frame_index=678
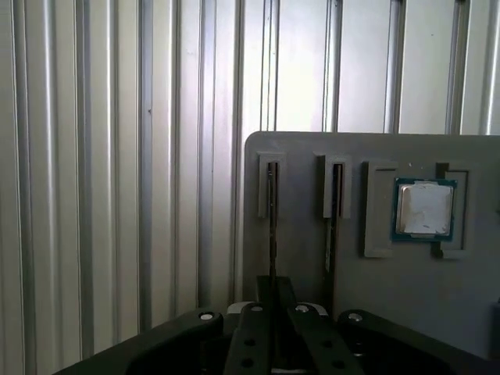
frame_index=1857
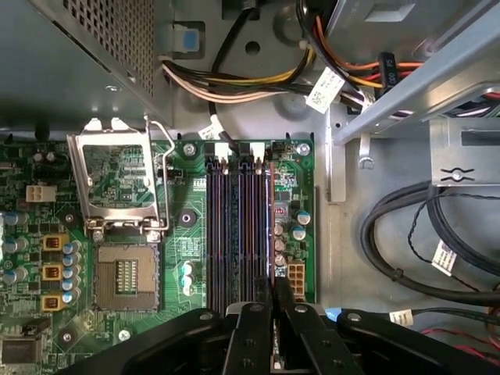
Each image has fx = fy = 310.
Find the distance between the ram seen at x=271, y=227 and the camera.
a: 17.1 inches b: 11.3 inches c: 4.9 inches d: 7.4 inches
d
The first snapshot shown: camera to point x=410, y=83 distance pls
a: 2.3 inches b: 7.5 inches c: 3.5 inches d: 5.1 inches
b
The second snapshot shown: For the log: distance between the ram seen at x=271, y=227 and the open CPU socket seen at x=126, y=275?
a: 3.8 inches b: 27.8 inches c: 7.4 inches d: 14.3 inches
a
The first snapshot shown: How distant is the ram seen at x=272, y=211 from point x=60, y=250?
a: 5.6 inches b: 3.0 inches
a
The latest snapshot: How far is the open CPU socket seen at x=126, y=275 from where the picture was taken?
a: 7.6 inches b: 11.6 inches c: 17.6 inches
a
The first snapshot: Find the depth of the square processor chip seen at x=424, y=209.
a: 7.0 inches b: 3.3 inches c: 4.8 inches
a
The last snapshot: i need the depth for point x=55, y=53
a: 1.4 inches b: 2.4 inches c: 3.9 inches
c
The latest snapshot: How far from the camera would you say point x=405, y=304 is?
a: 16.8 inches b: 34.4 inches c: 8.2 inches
c
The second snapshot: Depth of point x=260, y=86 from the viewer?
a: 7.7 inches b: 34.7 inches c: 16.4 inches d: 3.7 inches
a
